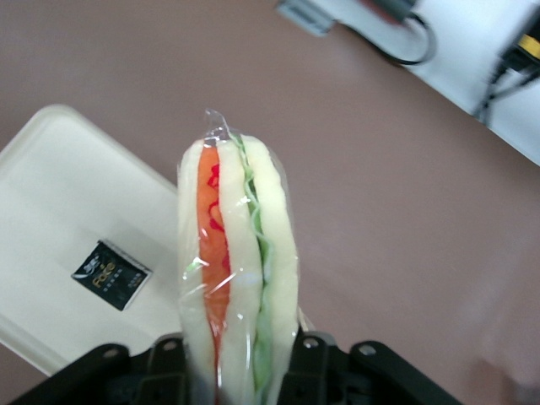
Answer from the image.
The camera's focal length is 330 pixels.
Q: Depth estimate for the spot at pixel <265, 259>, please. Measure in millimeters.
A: The z-distance from the camera to the spot at pixel <265, 259> is 132 mm.
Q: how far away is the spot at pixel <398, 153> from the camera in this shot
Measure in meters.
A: The distance between the lens and the spot at pixel <398, 153> is 0.45 m.
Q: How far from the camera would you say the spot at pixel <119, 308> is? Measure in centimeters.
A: The range from the camera to the spot at pixel <119, 308> is 37 cm.
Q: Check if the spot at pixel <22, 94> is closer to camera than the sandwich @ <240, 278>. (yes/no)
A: No.
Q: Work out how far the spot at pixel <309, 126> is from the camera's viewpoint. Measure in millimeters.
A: The distance between the lens and the spot at pixel <309, 126> is 445 mm.
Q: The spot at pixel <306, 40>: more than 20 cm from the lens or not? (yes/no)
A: Yes.
